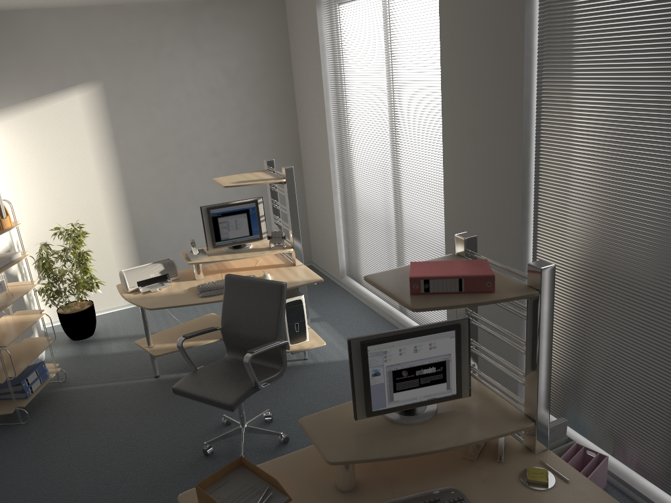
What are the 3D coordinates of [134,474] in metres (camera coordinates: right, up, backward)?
(-1.26, -1.40, -3.65)

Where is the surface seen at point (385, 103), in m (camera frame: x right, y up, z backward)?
(0.41, 1.22, -4.77)

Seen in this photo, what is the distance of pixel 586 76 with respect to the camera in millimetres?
2927

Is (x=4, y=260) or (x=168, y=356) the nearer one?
(x=4, y=260)

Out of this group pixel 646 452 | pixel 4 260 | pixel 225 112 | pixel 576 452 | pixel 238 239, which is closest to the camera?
pixel 646 452

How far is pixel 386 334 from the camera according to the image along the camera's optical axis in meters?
2.33

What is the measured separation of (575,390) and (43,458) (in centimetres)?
345

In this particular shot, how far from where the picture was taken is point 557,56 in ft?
10.0

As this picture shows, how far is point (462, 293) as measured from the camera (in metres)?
2.23

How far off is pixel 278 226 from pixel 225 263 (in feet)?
1.88

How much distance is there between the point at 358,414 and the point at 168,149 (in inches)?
172

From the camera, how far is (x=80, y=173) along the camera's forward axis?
5711 mm

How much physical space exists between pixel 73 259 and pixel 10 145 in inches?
47.3

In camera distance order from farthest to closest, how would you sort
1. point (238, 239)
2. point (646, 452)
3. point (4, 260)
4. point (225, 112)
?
point (225, 112) > point (238, 239) > point (4, 260) > point (646, 452)

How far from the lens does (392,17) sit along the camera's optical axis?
4427 millimetres

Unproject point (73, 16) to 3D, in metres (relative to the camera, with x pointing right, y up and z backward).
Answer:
(-2.41, 2.16, -5.34)

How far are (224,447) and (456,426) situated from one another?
1.97 metres

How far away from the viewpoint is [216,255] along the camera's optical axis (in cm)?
481

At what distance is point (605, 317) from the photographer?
3.14 meters

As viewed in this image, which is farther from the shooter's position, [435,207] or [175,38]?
[175,38]

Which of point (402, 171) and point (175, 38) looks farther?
point (175, 38)

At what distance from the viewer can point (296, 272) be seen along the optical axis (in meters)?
4.73

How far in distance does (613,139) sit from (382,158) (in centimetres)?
242
